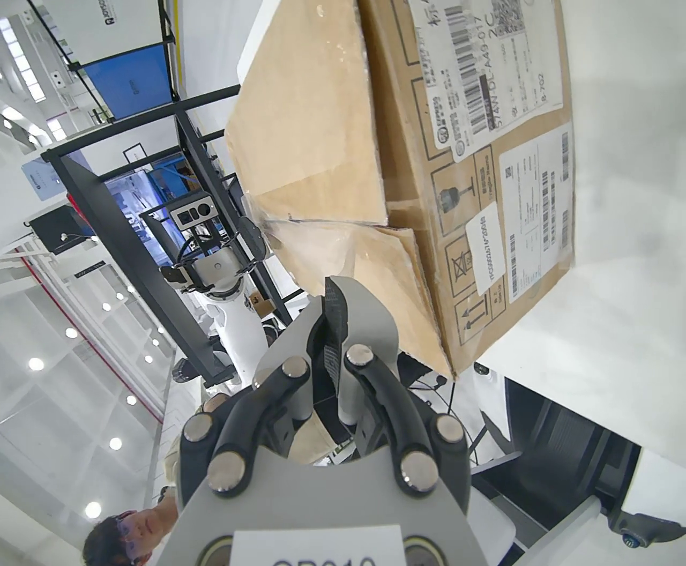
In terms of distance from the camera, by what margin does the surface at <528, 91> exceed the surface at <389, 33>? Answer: 1.7 in
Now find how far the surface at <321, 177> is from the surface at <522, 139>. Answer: 4.8 in
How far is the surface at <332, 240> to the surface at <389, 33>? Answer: 5.1 in
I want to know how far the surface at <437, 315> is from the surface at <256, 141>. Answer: 8.5 in
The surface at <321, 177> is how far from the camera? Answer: 6.3 in
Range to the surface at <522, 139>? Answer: 5.6 in
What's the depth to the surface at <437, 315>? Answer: 5.9 in
